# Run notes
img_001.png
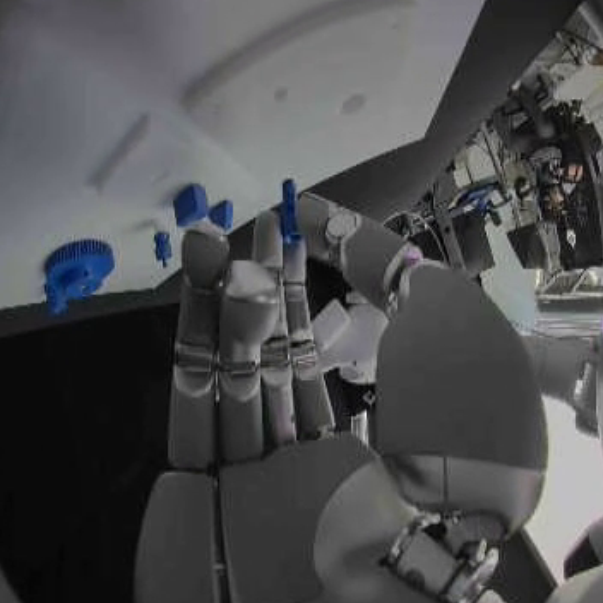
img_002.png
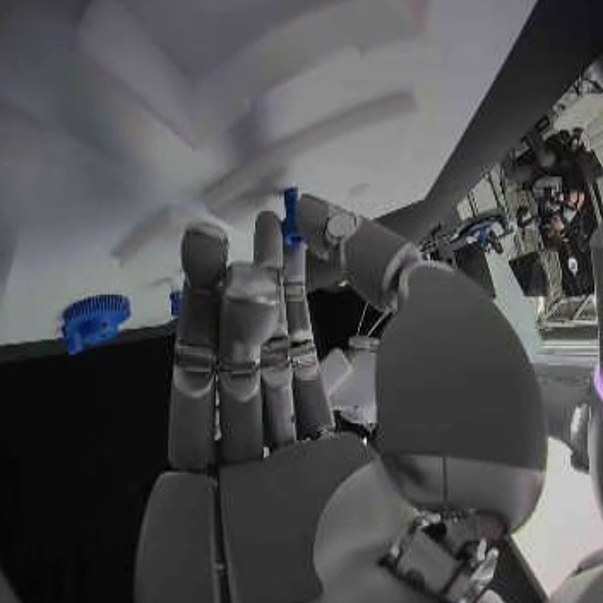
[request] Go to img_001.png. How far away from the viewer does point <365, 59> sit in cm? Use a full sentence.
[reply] In camera coordinates, point <365, 59> has a depth of 9.3 cm.
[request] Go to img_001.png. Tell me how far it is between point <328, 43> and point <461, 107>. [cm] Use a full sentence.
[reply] The distance of point <328, 43> from point <461, 107> is about 17.0 cm.
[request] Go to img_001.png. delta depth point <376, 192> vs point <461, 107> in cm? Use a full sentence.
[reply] The depth of point <376, 192> exceeds that of point <461, 107> by 17.9 cm.
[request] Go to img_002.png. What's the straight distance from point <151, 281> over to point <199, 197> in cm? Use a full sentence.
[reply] The direct distance between point <151, 281> and point <199, 197> works out to 9.9 cm.
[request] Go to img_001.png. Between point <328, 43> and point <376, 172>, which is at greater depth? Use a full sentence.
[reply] Of the pair point <328, 43> and point <376, 172>, the one farther out is point <376, 172>.
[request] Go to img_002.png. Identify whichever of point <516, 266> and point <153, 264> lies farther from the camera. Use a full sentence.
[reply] In terms of distance to the camera, between point <516, 266> and point <153, 264> the larger belongs to point <516, 266>.
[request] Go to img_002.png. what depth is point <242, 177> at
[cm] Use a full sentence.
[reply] The camera sees point <242, 177> at a depth of 10.3 cm.
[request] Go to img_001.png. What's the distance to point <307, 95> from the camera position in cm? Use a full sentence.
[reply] The estimated depth of point <307, 95> from the camera is 10.9 cm.
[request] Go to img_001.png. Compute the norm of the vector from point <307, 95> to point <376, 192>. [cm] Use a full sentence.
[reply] The real-world distance between point <307, 95> and point <376, 192> is approximately 25.8 cm.
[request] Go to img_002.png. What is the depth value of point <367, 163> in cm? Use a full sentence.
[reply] The camera sees point <367, 163> at a depth of 12.6 cm.
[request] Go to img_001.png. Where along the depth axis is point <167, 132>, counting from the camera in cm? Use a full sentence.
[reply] The picture puts point <167, 132> at a depth of 9.7 cm.
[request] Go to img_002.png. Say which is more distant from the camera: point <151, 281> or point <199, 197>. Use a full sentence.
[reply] For point <151, 281> versus point <199, 197>, the deeper object is point <151, 281>.
